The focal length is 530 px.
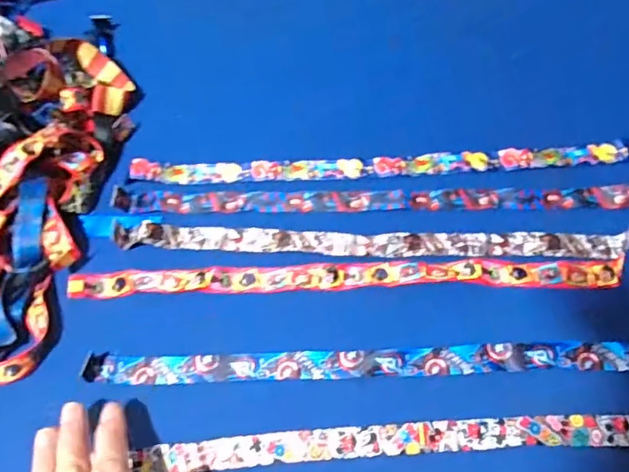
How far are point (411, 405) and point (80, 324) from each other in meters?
0.260

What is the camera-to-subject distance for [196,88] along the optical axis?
69.8 cm

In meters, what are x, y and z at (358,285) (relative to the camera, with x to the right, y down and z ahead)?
(0.035, 0.039, 0.419)

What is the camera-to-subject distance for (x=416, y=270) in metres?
0.417

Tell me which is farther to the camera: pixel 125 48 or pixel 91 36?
pixel 125 48

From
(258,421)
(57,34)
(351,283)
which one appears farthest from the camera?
(57,34)

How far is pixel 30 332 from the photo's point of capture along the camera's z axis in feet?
1.384

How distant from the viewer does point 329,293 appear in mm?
418

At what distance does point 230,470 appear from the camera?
368 mm

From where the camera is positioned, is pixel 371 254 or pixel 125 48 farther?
pixel 125 48

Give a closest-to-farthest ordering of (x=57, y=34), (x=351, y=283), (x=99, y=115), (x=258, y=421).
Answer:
(x=258, y=421) < (x=351, y=283) < (x=99, y=115) < (x=57, y=34)

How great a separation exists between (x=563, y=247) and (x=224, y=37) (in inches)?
19.36

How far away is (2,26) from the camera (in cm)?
52.1

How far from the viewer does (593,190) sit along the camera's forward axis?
0.434 metres

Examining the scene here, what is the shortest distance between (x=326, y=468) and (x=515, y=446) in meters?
0.128

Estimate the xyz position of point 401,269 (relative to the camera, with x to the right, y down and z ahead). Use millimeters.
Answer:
(69, 27, 420)

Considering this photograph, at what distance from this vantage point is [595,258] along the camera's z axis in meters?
0.410

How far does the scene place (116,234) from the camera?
44.4 cm

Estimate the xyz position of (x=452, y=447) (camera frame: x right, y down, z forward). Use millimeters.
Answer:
(94, 143, 359)

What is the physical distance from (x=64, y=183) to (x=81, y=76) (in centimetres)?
11.7

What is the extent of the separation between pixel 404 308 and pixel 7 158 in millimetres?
340

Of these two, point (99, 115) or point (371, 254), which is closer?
point (371, 254)

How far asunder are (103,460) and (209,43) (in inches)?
20.52
